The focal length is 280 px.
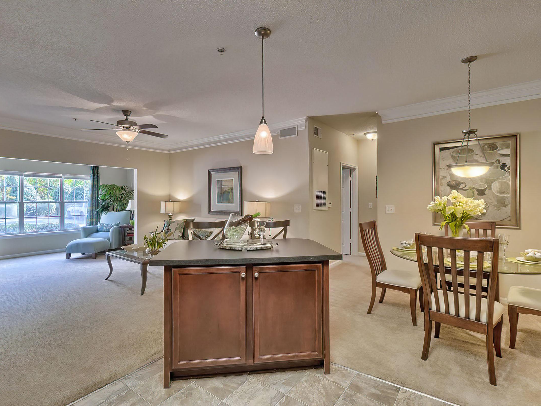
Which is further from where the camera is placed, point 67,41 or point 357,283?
point 357,283

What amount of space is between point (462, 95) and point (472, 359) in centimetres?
306

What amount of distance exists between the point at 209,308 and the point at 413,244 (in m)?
2.22

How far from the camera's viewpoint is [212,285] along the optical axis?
1873 mm

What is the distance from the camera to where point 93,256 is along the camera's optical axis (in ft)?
19.9

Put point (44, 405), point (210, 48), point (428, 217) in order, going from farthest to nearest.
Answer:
1. point (428, 217)
2. point (210, 48)
3. point (44, 405)

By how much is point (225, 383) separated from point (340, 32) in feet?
9.05

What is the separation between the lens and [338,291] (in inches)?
151

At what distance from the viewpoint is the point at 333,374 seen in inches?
80.0

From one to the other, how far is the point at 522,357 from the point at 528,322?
0.88 m

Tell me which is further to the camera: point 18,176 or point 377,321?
point 18,176

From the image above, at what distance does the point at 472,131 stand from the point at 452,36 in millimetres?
911

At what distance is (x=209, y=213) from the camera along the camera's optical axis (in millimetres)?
6094

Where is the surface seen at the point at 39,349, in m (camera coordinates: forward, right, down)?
(2.32, -1.93, 1.22)

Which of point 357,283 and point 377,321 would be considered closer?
point 377,321

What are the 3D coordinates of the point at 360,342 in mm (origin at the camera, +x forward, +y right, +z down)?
(2486, 781, 1222)

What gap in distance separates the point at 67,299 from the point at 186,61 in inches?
126

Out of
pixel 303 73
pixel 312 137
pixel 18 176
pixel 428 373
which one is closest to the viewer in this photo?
pixel 428 373

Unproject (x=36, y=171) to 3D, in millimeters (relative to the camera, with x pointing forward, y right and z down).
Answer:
(6539, -5520, -749)

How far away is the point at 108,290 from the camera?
151 inches

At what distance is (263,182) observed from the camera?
206 inches

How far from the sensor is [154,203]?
660 cm

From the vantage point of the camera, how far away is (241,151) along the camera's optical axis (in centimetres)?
558
